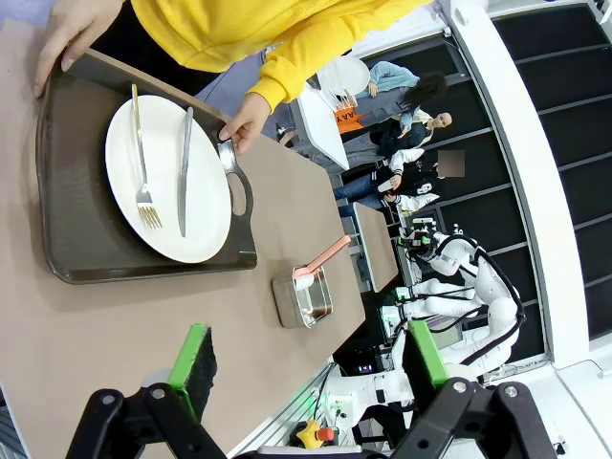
Input: Find the distance between the surface at (222,284) and the camera. Give it in centimeters.
Output: 54.1 cm
Input: Is it the case that the tray @ (77,220) is closer to the camera than the surface at (495,147)? Yes or no?
Output: Yes
Input: distance from camera to the surface at (168,276), in centimeters?
Output: 43.4 cm
Input: How much more distant from the viewpoint is the surface at (365,225) than the surface at (155,270), in centimeters?
Output: 190.2 cm
Input: Check whether the distance from the camera to the surface at (192,294) exceeds 20 cm. Yes or no?
Output: Yes
